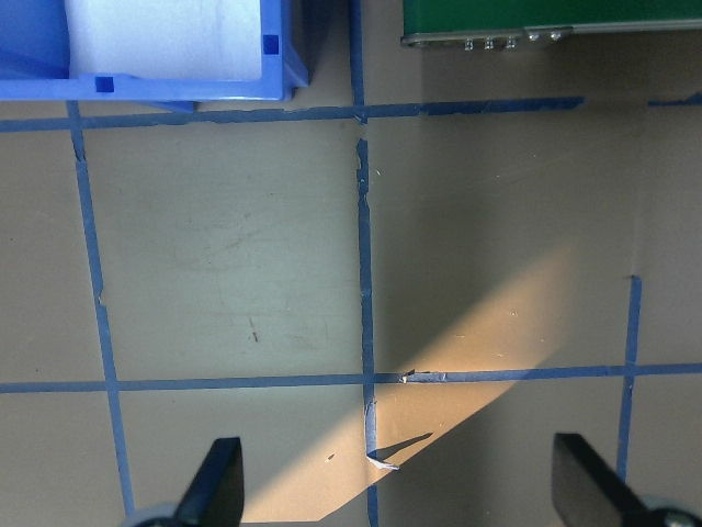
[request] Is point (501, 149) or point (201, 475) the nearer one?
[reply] point (201, 475)
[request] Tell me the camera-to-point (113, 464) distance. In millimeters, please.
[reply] approx. 498 mm
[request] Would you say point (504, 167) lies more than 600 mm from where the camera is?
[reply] no
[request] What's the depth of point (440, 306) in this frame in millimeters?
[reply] approx. 459 mm
